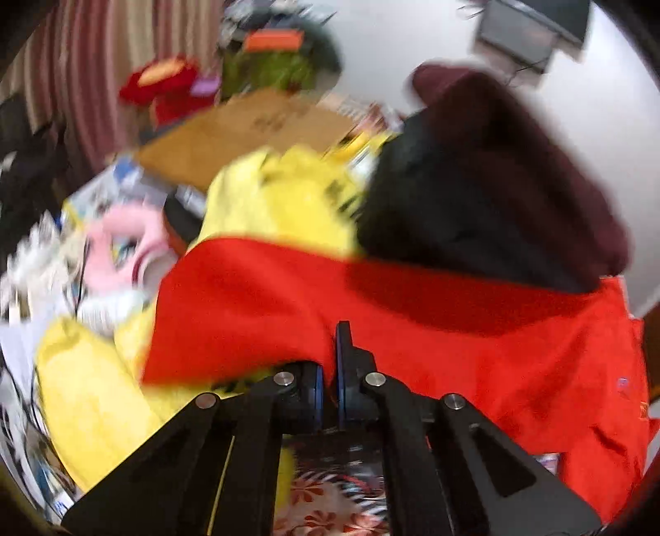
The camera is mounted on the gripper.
In the actual world, the yellow garment at (x=280, y=206) is how far from the spot at pixel (x=321, y=67)? Tell me briefly.
=> Just about 60.7 inches.
How far is the yellow garment at (x=280, y=206) from where the picture was taken? Tell me briefly.
=> About 8.9 inches.
In terms of distance to the camera, which is greater: the spot at pixel (x=491, y=280) or the spot at pixel (x=135, y=220)? Answer in a sentence.
=> The spot at pixel (x=135, y=220) is the more distant one.
Who's farther from the camera here, the spot at pixel (x=321, y=67) or the spot at pixel (x=493, y=400)? Answer in a sentence.
=> I'd go with the spot at pixel (x=321, y=67).
